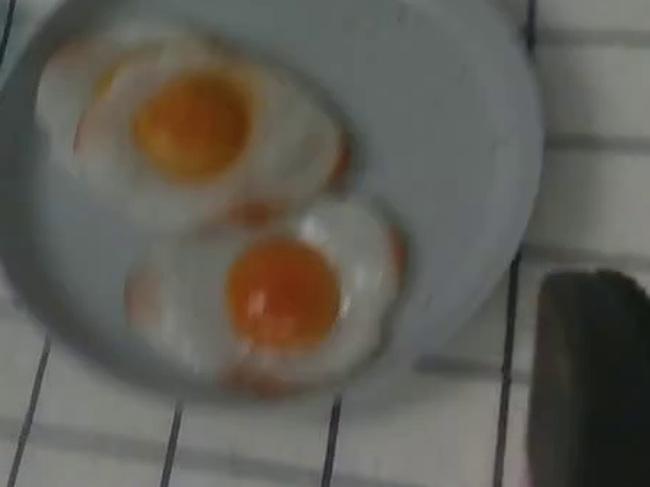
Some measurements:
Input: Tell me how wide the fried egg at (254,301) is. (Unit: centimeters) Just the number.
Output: 5.3
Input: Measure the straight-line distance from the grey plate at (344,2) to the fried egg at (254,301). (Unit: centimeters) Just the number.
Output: 11.3
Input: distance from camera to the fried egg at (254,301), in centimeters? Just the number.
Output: 40.3
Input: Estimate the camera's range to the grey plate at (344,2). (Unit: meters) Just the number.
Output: 0.456
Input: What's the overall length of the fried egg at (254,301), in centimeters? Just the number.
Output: 8.5
